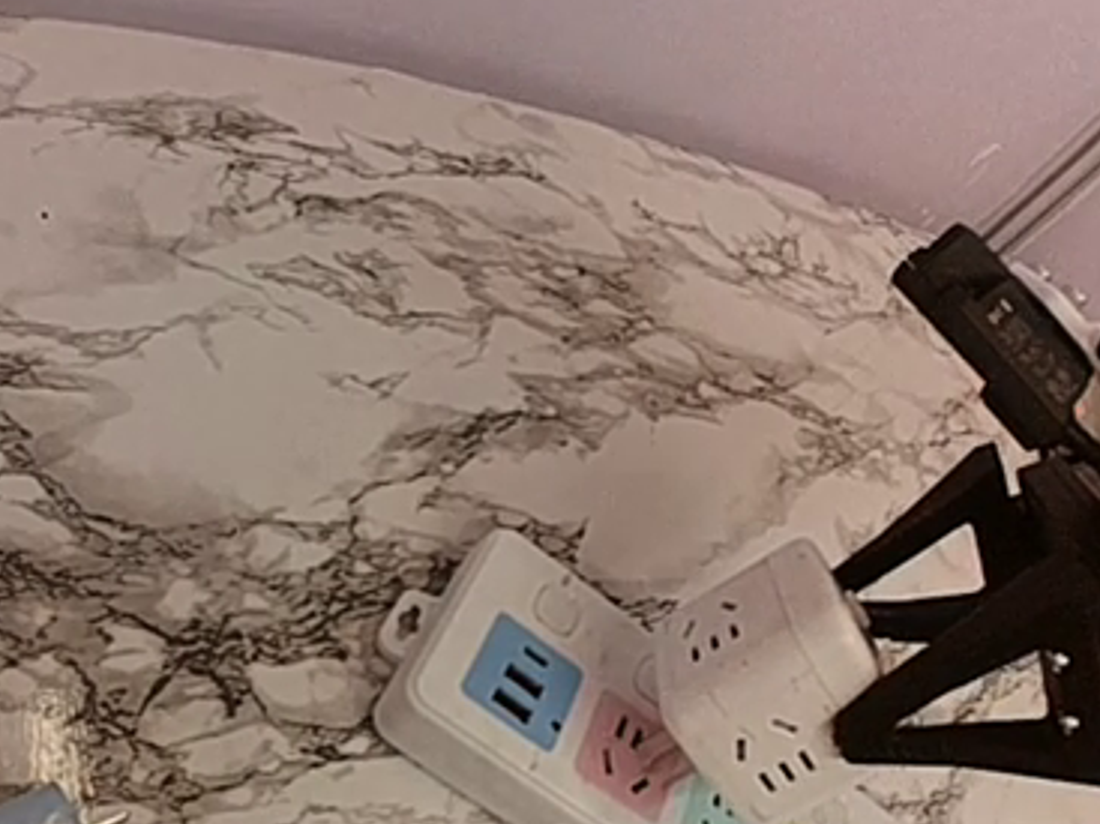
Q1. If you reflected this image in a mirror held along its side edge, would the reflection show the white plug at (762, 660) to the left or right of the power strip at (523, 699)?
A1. left

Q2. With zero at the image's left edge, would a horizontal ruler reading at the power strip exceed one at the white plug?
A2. no

